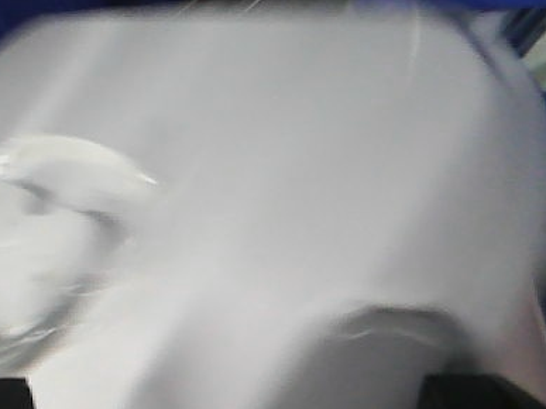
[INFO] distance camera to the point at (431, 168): 6.3 inches.
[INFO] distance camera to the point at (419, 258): 5.9 inches.
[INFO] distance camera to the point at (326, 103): 7.4 inches.
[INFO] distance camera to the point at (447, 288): 5.7 inches.
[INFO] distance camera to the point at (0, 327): 7.3 inches.
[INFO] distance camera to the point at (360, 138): 6.8 inches.
